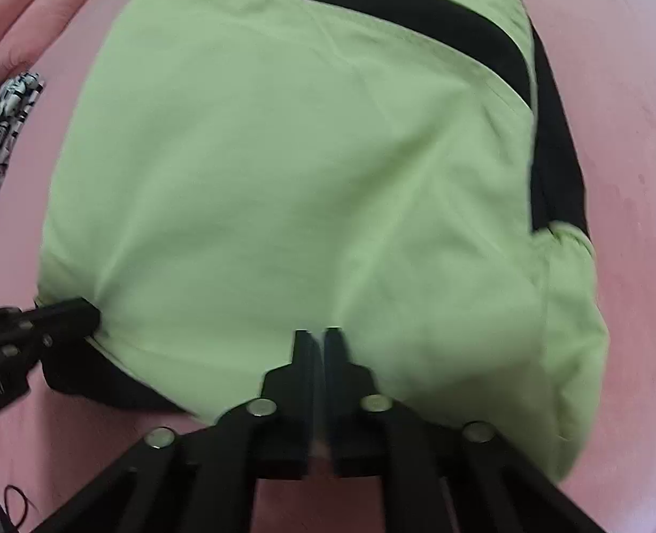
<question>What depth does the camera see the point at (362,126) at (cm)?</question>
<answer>13.3 cm</answer>
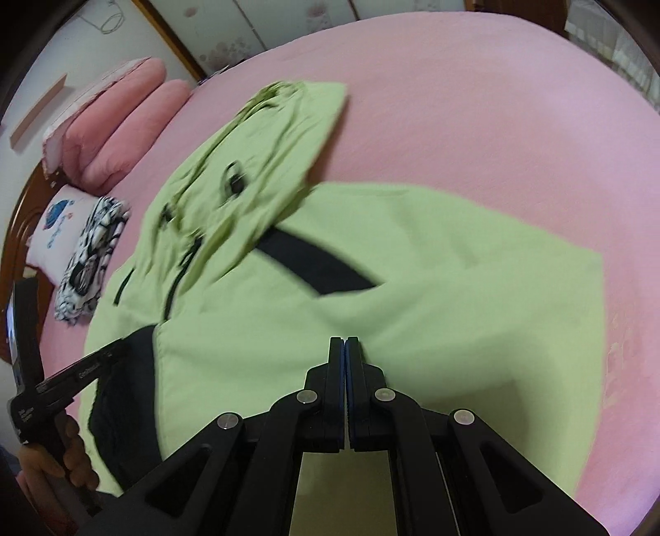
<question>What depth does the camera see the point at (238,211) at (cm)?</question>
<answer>21.1 cm</answer>
